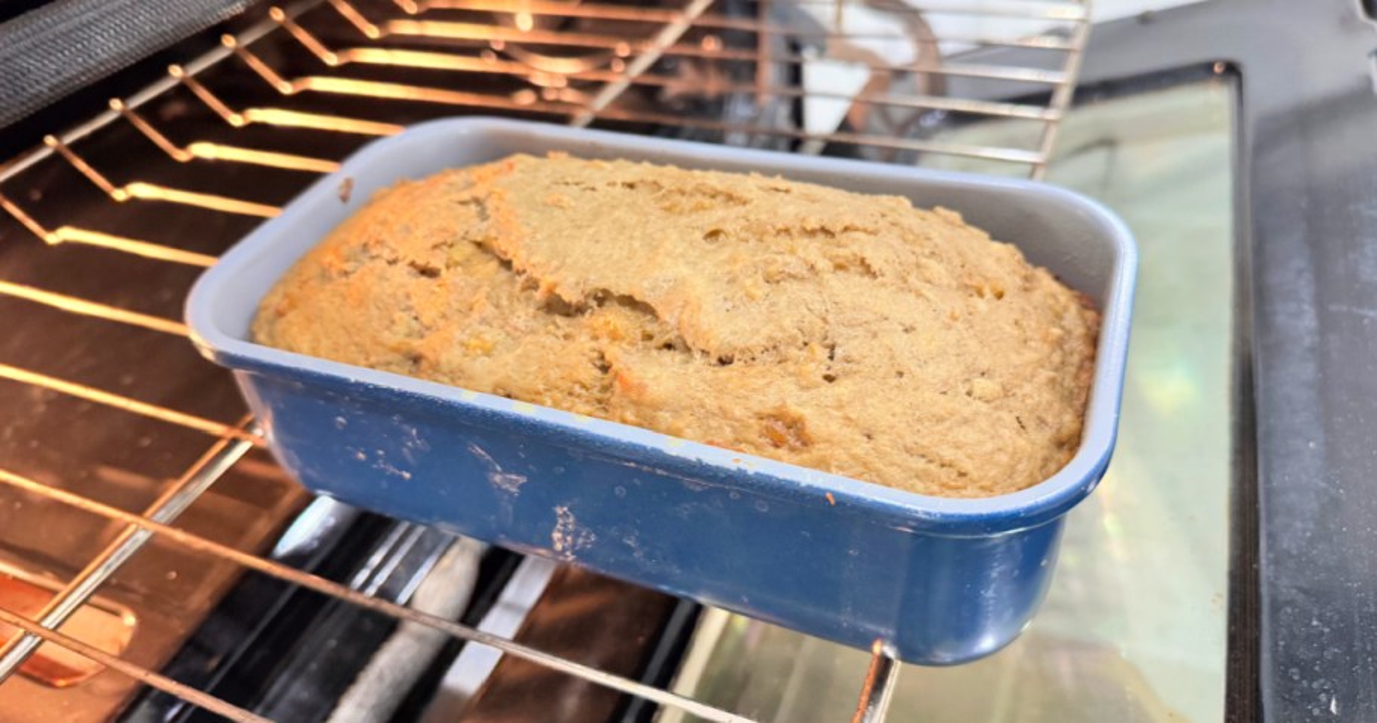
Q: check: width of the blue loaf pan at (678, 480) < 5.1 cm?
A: No
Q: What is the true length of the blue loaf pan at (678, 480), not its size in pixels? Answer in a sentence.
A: My estimate is 24 cm.
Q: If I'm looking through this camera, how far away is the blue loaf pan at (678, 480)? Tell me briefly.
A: Roughly 31 cm.
